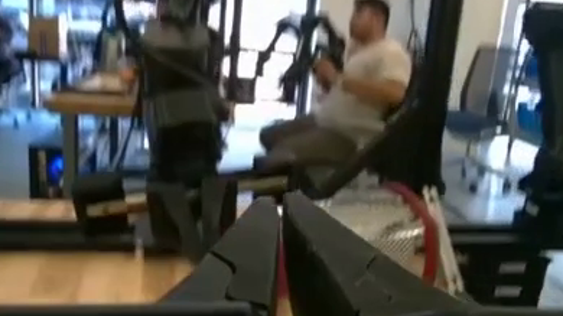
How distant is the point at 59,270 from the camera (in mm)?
596

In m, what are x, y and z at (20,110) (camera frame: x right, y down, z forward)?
(-2.353, -0.428, 3.996)

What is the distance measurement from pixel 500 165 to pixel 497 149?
0.17m

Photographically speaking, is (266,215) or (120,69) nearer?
(266,215)

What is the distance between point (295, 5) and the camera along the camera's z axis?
401.0cm

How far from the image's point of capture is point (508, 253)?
2.567ft

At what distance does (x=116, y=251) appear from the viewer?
2.155 ft

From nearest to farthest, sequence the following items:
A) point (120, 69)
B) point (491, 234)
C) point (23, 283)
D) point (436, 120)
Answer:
point (23, 283) → point (436, 120) → point (491, 234) → point (120, 69)

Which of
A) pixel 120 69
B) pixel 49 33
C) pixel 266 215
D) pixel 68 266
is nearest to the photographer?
pixel 266 215

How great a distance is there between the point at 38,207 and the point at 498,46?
353.6cm

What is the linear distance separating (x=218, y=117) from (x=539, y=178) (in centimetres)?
63.0

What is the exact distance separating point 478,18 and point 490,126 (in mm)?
977

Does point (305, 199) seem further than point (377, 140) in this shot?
No

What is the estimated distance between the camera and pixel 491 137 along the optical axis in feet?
11.79

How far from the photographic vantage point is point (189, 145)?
1.277 feet

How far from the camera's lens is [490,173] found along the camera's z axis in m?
3.78

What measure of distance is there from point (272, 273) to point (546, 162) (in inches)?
32.50

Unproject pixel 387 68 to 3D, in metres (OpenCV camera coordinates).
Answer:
(0.425, -0.365, 1.927)

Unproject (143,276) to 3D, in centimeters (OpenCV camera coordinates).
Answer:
(-18.2, 15.5, 60.6)

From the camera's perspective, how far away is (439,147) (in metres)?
0.71

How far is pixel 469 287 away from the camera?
0.78m

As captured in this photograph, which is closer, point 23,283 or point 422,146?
point 23,283

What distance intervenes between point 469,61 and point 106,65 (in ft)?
9.35
